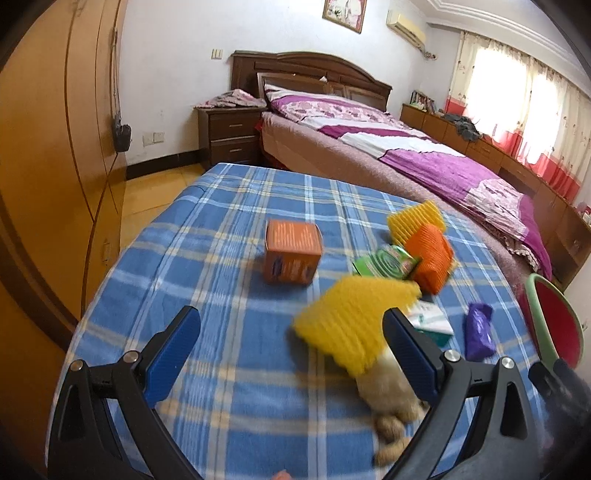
Q1. Which is closer to the camera if you compare the crumpled cream wad @ (392, 388) and the spot at (381, 125)? Format: JSON
A1. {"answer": "crumpled cream wad @ (392, 388)"}

Q2. Which is closer to the camera if you compare the orange box @ (292, 255) and the spot at (375, 148)? Format: JSON
A2. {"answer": "orange box @ (292, 255)"}

Q3. Which is closer to the camera if you compare the green packet @ (384, 262) and the spot at (373, 105)? Format: JSON
A3. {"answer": "green packet @ (384, 262)"}

Q4. Which is closer to the camera if you compare the purple wrapper @ (478, 332) and the spot at (109, 195)? Format: JSON
A4. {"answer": "purple wrapper @ (478, 332)"}

Q5. Which is closer to the camera if you compare the spot at (437, 105) and the spot at (160, 173)? Format: JSON
A5. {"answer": "spot at (160, 173)"}

Q6. is the spot at (212, 133) closer than 800 millimeters to the camera
Format: JSON
A6. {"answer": false}

